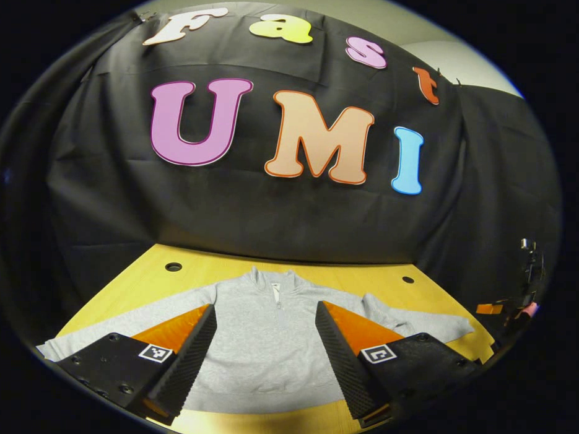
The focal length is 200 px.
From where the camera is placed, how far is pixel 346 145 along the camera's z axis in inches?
21.01

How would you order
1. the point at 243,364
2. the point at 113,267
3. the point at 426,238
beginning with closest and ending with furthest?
the point at 243,364 < the point at 113,267 < the point at 426,238

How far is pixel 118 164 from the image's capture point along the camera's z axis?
1.422 feet

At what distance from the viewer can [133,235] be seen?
52.5 cm

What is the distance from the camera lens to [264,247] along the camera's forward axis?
0.61m

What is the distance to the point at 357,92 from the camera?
482 mm

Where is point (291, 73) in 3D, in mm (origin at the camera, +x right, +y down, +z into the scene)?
(23, -481, 439)

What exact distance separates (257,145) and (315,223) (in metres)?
0.31

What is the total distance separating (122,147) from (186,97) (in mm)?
271

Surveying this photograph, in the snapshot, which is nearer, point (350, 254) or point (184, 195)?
point (184, 195)

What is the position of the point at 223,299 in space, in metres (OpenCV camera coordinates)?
(-0.147, 0.216, 0.397)

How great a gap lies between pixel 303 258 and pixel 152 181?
0.56m

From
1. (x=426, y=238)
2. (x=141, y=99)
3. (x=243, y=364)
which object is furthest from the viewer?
(x=426, y=238)

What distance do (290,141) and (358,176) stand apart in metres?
0.24

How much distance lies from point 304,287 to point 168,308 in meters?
0.34

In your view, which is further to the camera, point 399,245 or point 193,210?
point 399,245

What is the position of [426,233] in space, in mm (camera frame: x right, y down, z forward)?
(575, 73, 677)

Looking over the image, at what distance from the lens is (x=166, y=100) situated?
1.329 ft

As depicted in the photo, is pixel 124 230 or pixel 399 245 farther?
pixel 399 245

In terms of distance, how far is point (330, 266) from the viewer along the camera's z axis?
641 mm

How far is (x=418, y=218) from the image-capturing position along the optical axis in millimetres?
640

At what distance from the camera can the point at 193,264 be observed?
20.37 inches

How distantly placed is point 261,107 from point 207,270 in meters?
0.54
